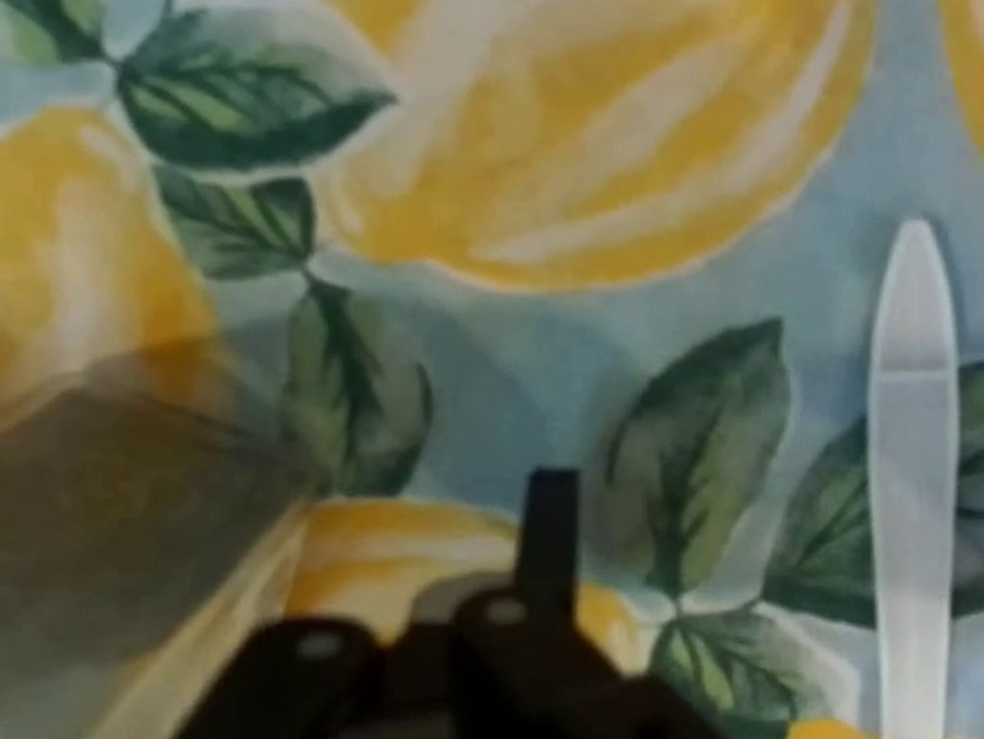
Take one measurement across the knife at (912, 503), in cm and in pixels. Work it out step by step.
Real size ≈ 1.2 cm
Endpoints: (870, 503), (956, 503)
Size in pixels = 956 − 870 = 86 px
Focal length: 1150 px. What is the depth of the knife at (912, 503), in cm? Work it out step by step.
Distance from the camera = focal length × real size / size in pixels = 1150 × 1.2 / 86 = 16.0 cm
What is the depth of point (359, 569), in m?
0.18
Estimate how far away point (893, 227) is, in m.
0.15
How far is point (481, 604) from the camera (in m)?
0.12
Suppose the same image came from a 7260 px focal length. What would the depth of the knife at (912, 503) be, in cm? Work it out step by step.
Distance from the camera = focal length × real size / size in pixels = 7260 × 1.2 / 86 = 101.3 cm
